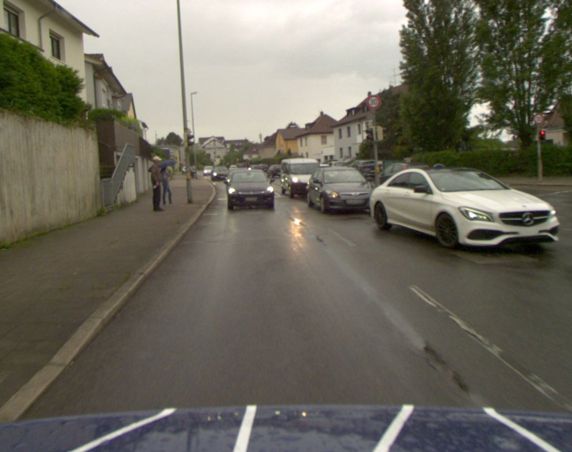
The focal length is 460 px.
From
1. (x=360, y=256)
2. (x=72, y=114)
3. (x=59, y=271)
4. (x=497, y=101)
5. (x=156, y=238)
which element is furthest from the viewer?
(x=497, y=101)

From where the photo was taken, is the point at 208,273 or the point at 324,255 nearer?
the point at 208,273

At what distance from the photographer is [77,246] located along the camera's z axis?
31.0ft

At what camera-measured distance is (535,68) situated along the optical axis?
2607 centimetres

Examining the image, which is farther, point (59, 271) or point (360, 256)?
point (360, 256)

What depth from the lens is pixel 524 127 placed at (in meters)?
29.0

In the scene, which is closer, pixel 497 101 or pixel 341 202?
pixel 341 202

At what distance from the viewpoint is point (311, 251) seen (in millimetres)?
9196

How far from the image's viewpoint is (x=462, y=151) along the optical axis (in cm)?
3150

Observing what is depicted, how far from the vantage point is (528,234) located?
300 inches

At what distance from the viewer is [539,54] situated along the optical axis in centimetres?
2639

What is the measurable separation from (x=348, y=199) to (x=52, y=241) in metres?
8.17

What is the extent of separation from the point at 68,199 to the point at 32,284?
607 cm

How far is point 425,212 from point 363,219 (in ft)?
15.7

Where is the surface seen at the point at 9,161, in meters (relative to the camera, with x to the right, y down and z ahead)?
(-5.60, -1.29, 8.87)

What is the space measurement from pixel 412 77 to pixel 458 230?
94.1 feet

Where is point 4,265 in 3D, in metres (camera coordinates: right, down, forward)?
(-4.81, 0.66, 7.65)

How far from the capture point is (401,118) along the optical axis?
131 feet

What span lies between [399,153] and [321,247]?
1222 inches

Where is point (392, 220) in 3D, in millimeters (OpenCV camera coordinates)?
(2256, -155, 10317)

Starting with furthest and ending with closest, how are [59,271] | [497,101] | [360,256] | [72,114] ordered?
[497,101]
[72,114]
[360,256]
[59,271]

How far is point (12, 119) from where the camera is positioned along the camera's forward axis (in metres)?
9.00

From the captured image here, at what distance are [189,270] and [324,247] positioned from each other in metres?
3.17
